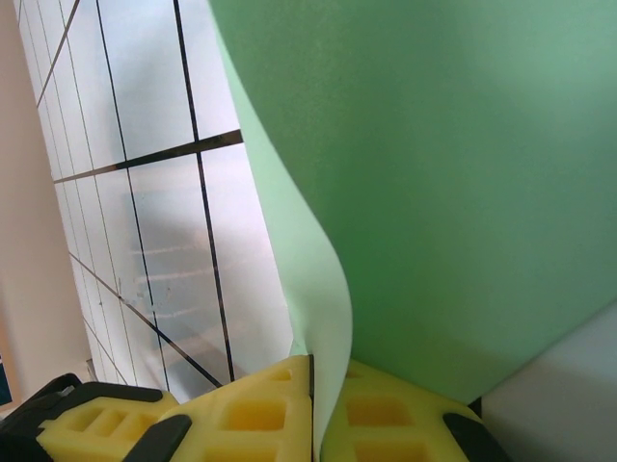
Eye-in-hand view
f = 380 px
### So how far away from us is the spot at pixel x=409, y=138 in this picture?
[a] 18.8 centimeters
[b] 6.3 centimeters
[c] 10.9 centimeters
[b]

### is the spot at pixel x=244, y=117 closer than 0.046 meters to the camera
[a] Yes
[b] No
[b]

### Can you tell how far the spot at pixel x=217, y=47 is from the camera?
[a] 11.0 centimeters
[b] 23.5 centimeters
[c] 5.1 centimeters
[a]

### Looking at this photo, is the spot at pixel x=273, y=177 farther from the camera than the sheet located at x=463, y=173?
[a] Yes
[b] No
[a]

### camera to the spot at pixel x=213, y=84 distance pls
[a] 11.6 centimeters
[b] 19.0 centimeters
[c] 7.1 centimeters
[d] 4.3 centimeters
[a]

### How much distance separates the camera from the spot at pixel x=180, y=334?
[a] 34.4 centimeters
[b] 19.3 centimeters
[b]

